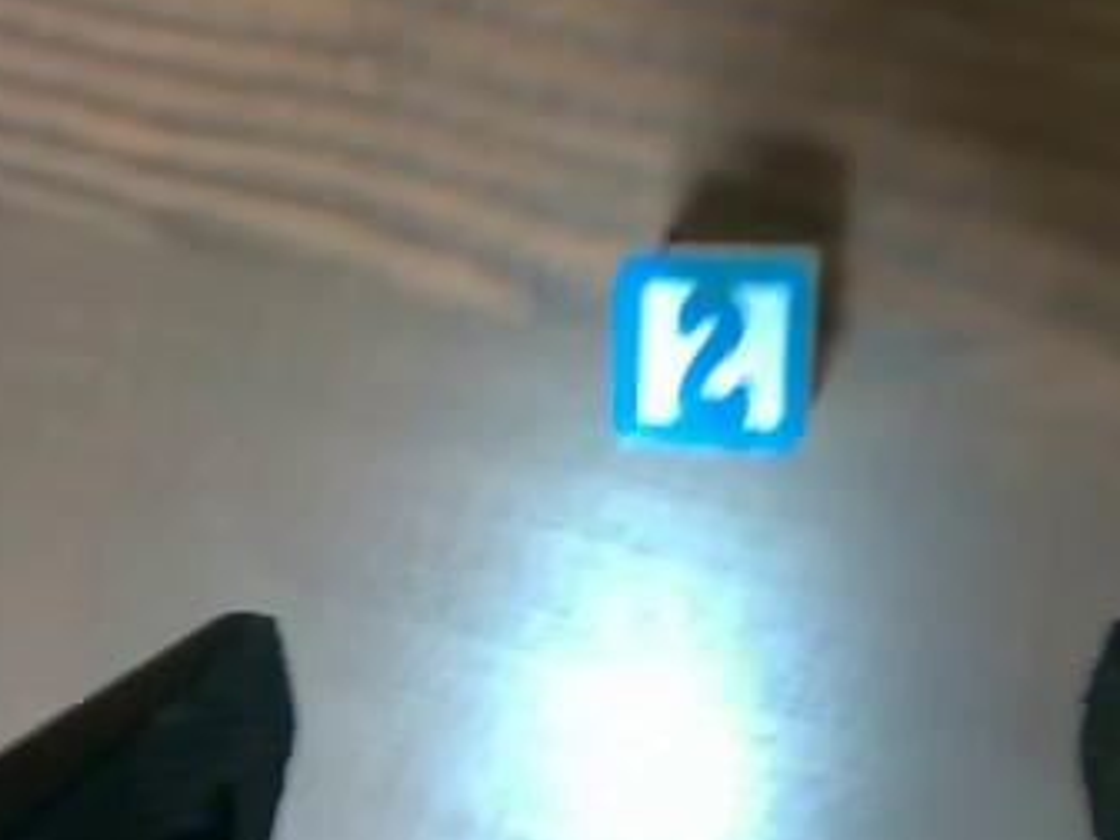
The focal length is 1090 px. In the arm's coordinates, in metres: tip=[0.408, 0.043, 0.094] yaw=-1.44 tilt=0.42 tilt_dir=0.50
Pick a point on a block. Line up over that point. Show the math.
Block: at (711, 305)
Going straight down, the gripper lands at: (765, 444)
Gap right in the image ~ -0.005 m
Gap up in the image ~ 0.028 m
Image right, in the arm's axes = (cos(yaw), sin(yaw)) = (cos(-1.44), sin(-1.44)) = (0.130, -0.991)
Image up, in the arm's axes = (-sin(yaw), cos(yaw)) = (0.991, 0.130)
Move = gap right * image right + gap up * image up = -0.005 * (0.130, -0.991) + 0.028 * (0.991, 0.130) = (0.027, 0.009) m
New position = tip + move = (0.408, 0.043) + (0.027, 0.009) = (0.435, 0.052) m
Distance to move = sqrt(0.027**2 + 0.009**2) = 0.028 m
Lined up already (within 0.02 m)? 0.028 >= 0.02, so no
